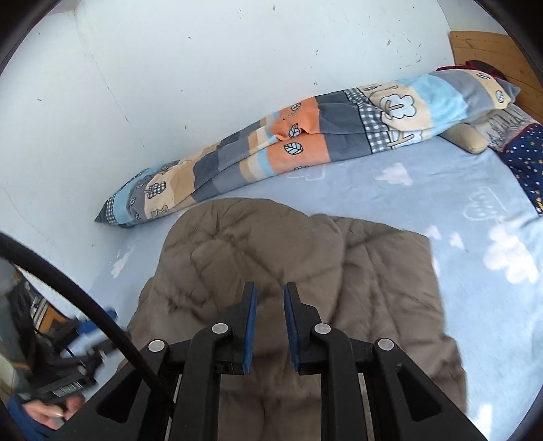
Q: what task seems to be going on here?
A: folding or tidying something on a bed
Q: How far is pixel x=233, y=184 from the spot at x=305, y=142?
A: 26.0 centimeters
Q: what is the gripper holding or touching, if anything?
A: looks like the brown fabric
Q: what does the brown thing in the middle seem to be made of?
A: soft fabric
